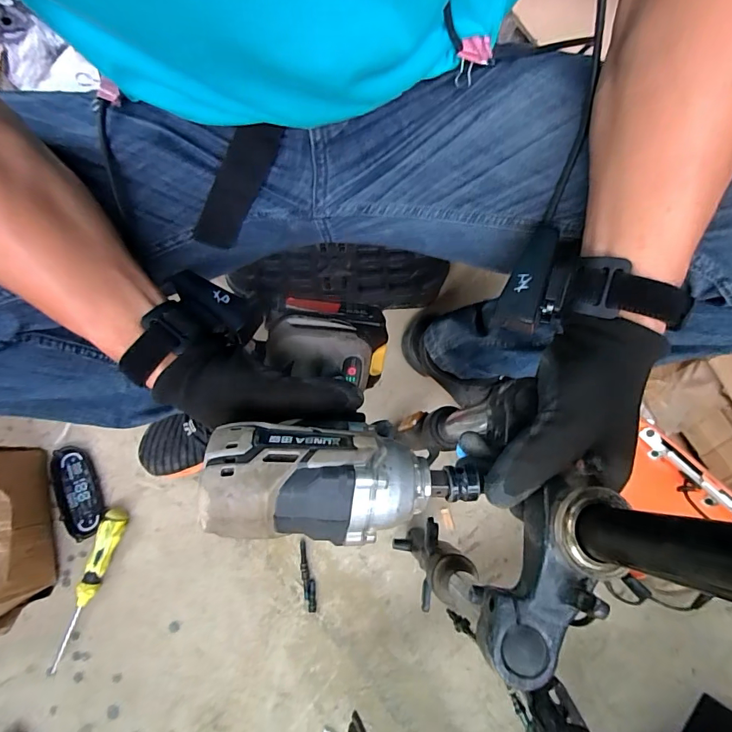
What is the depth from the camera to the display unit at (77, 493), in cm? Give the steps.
Opposite edges: (66, 446), (88, 537)
Real size across the view: about 13.4 cm
Apparent size = sqrt((88 - 66)^2 + (537 - 446)^2) = 94 px
Focal length: about 430 px
Depth = focal length * real size / apparent size = 430 * 13.4 / 94 = 61.3 cm
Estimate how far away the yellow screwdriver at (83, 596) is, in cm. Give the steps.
Opposite edges: (121, 508), (48, 671)
Real size across the view: about 23.7 cm
Apparent size = sqrt((121 - 48)^2 + (671 - 508)^2) = 179 px
Depth = focal length * real size / apparent size = 430 * 23.7 / 179 = 56.9 cm
